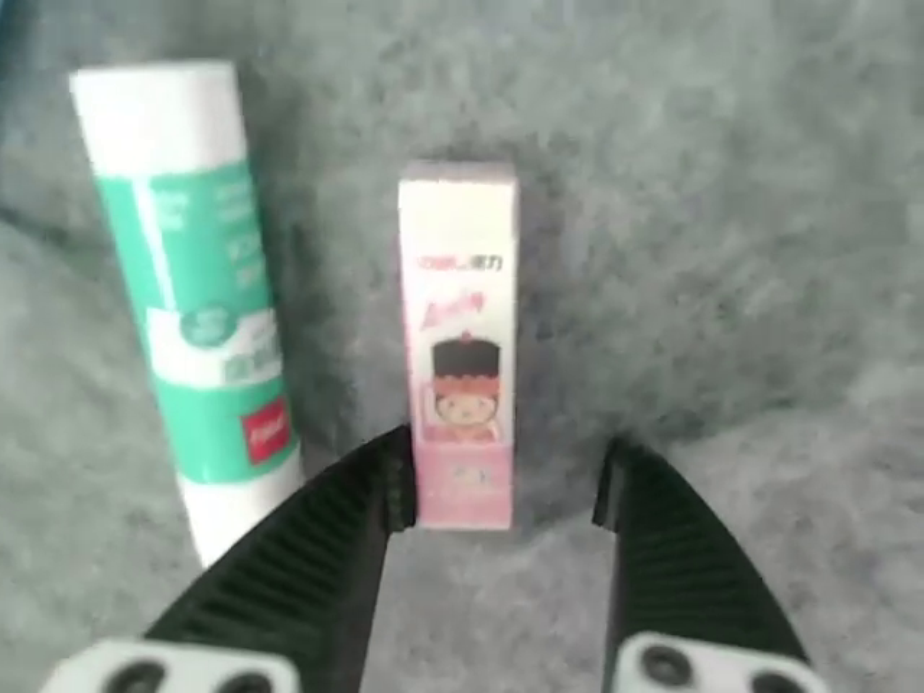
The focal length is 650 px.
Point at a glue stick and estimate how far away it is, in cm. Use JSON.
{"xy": [189, 303], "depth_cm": 9.6}
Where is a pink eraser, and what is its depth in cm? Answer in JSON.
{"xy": [458, 363], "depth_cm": 10.0}
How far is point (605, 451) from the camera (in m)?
0.123
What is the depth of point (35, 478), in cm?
13.1
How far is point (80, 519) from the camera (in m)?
0.135
